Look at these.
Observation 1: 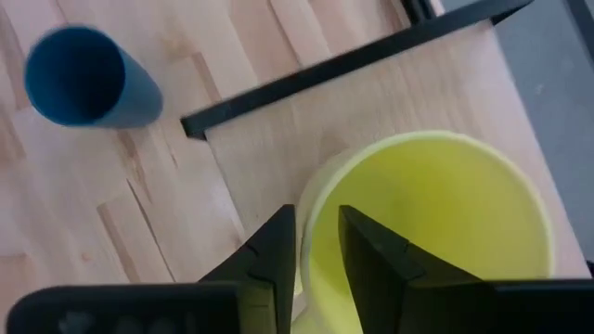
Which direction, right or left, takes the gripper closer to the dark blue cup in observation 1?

Left.

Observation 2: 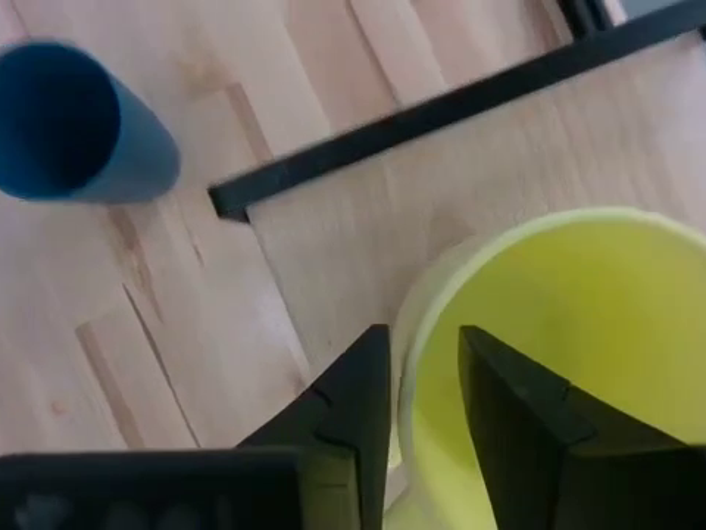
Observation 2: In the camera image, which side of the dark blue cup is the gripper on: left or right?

Right.

